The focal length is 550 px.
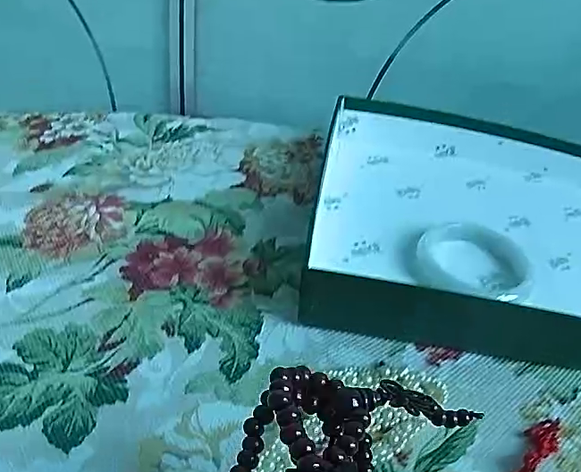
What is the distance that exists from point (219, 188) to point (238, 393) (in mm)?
164

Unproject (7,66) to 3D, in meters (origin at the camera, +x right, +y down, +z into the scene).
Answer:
(-0.275, -0.178, 0.472)

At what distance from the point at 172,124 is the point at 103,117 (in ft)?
0.212

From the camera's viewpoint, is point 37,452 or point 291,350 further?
point 291,350

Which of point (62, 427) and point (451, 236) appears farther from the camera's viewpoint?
point (451, 236)

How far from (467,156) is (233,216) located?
0.645 feet

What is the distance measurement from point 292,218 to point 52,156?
7.76 inches

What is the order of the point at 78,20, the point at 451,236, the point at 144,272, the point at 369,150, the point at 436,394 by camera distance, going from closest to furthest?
the point at 436,394 → the point at 144,272 → the point at 451,236 → the point at 369,150 → the point at 78,20

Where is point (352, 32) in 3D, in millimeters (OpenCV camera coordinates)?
(48, -170, 430)

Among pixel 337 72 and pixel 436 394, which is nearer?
pixel 436 394

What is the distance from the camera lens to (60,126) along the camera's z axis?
425 mm

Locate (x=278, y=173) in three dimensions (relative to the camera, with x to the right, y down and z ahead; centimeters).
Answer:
(-0.8, -4.3, 37.4)

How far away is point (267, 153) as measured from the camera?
397 mm

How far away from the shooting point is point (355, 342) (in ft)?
0.832

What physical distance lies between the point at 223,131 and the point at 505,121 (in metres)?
0.240

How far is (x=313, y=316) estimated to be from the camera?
254mm

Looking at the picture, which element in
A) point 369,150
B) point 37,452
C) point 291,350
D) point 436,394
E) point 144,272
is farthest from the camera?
point 369,150

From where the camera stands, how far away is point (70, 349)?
0.784ft

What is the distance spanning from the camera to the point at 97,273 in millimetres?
283

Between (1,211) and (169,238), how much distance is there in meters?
0.125

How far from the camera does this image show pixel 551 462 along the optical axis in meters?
0.204

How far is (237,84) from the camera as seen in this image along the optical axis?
46.9cm

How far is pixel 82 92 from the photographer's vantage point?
48.7 centimetres
